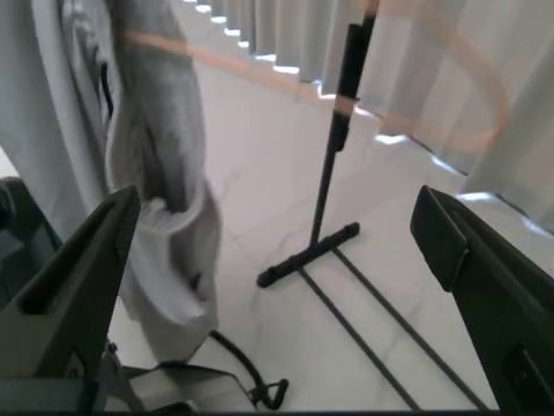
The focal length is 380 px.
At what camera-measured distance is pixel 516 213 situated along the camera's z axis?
1391 millimetres

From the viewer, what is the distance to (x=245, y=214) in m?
1.338

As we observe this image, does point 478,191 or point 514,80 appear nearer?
point 514,80

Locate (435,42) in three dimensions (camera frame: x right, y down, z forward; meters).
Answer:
(0.553, -0.581, 1.341)

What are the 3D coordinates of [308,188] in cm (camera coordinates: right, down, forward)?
(11.7, -7.2, 143.3)

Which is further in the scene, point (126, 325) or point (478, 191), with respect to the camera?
point (478, 191)

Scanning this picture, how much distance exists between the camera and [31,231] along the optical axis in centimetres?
43.0

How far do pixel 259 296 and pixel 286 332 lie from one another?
0.448 ft

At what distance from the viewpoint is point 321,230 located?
1313mm

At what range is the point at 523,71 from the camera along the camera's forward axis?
116.2cm

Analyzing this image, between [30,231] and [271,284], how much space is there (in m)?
0.814

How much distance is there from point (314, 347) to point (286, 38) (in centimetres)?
147.4

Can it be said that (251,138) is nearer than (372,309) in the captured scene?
No

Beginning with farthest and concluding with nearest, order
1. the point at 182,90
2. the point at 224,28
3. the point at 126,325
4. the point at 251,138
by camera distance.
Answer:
the point at 224,28 → the point at 251,138 → the point at 126,325 → the point at 182,90

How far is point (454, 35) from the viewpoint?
130.5cm

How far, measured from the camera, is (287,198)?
4.585 feet

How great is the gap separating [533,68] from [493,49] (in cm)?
16.3

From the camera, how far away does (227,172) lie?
1469 mm

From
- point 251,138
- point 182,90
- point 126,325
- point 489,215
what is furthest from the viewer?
point 251,138

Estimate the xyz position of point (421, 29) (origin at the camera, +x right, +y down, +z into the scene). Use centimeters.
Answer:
(49.6, -61.4, 131.3)

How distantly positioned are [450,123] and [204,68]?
1.220m

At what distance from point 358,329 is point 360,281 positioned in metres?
0.161

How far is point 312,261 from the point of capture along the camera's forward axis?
1.227 m
